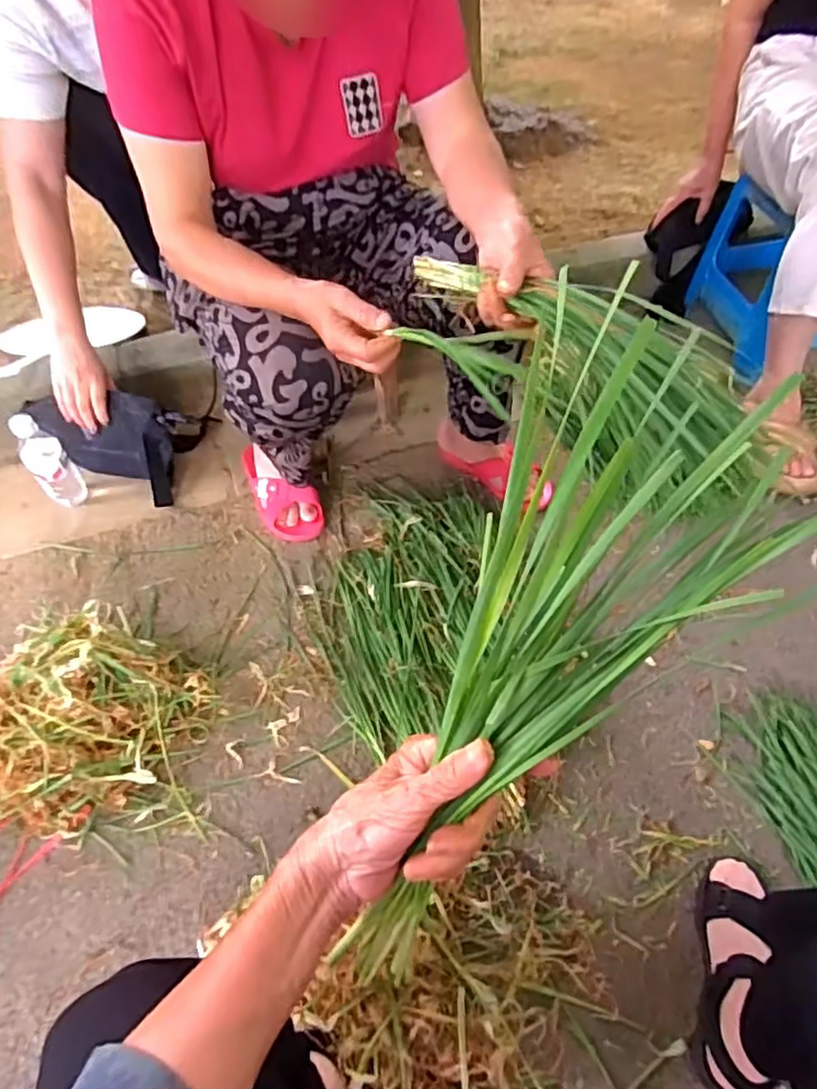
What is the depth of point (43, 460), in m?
1.074
